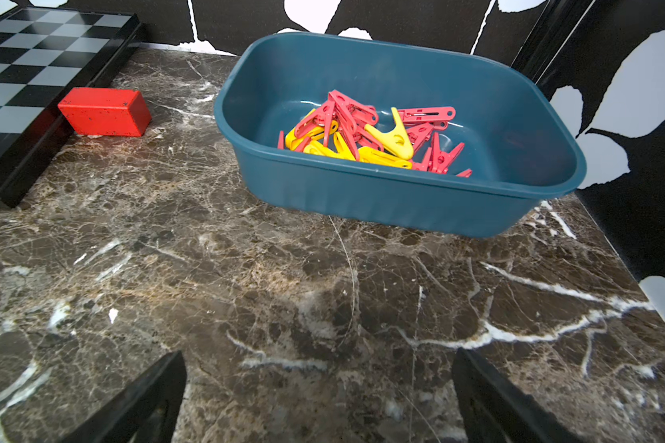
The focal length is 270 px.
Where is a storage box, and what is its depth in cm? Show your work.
Location: (391, 208)
Opposite edges: (214, 108), (586, 162)
Size in pixels = sqrt((586 - 214)^2 + (162 - 108)^2) = 376 px
Real size: about 24.4 cm
Depth = focal length * real size / size in pixels = 270 * 24.4 / 376 = 17.5 cm
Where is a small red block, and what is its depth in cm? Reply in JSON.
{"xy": [106, 110], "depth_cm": 23.4}
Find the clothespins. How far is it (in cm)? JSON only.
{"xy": [371, 138], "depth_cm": 25.7}
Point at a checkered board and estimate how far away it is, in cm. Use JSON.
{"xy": [10, 76], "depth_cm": 24.4}
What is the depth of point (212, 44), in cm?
39.2
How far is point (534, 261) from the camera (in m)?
0.207
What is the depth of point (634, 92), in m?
0.268
